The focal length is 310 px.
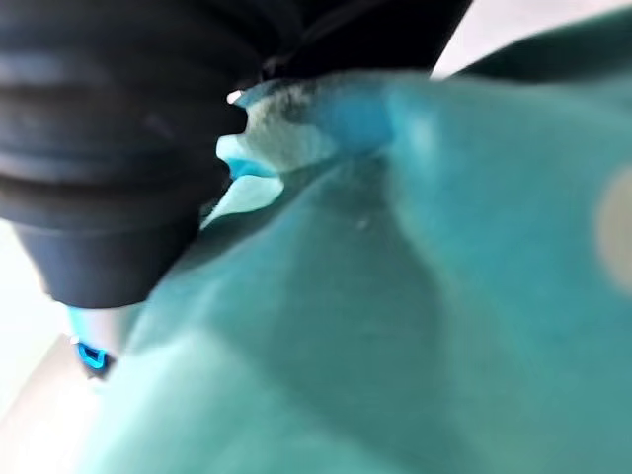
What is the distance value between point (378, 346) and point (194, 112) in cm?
7.1

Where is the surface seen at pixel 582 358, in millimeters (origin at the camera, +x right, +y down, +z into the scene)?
(59, 23, 66)

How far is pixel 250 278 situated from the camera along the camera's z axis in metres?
0.075

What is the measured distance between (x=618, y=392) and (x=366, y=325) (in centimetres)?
7.0

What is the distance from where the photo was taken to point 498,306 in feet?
0.200

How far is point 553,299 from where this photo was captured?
71mm

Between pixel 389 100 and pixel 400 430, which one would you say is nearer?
pixel 400 430

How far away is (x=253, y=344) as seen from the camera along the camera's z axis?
70 mm

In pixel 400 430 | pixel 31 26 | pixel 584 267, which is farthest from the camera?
pixel 31 26

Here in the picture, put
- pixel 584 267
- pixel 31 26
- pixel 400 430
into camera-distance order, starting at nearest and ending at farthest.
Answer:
pixel 400 430 < pixel 584 267 < pixel 31 26

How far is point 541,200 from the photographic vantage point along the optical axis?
61 millimetres

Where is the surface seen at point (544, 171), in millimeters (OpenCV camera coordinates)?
(48, -16, 62)

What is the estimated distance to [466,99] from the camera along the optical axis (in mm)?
68

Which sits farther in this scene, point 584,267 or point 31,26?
point 31,26

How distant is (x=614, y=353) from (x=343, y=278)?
67 millimetres

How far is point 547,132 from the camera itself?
64 millimetres

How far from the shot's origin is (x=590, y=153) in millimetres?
60

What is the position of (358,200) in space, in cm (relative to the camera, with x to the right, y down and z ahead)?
(1.3, -1.1, 7.2)

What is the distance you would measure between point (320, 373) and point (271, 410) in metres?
0.014

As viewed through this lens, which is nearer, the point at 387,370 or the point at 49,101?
the point at 387,370

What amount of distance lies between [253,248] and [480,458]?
0.251ft

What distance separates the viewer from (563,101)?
0.067 metres

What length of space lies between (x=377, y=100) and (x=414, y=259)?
4.0cm
